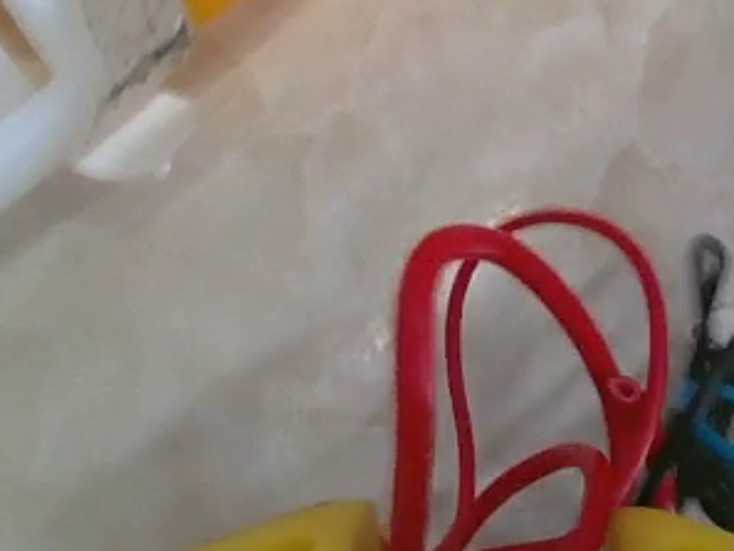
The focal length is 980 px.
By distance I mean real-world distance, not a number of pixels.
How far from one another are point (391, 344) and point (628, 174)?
0.045 m

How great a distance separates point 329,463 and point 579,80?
6.6 cm

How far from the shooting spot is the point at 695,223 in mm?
142

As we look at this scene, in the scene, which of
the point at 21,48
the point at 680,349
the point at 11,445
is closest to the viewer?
the point at 21,48

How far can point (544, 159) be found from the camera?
0.139 meters

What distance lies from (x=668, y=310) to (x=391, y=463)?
4.6 cm

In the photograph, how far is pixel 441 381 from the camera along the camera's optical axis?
0.129m

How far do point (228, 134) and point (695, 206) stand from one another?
70 mm

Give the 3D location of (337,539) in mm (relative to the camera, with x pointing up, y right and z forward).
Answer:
(-22, -2, 84)

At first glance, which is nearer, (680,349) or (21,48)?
(21,48)

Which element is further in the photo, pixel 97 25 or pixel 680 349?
pixel 680 349

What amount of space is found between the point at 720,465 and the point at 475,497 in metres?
0.035

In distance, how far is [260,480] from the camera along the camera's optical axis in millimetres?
122

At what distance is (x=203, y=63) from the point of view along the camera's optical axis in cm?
13.0

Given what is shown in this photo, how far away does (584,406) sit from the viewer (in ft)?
0.435

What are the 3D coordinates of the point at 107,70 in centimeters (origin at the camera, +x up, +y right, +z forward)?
(2.0, -2.5, 9.7)

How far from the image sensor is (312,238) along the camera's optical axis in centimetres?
12.9

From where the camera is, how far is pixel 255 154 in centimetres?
12.9

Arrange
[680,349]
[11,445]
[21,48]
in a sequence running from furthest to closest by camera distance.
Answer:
[680,349] > [11,445] > [21,48]

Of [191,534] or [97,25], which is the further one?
[191,534]

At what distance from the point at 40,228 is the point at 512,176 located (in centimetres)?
6.2

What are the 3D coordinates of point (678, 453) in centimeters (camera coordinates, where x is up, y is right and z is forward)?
(-2.4, 4.3, 13.1)

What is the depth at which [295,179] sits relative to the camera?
0.426 feet
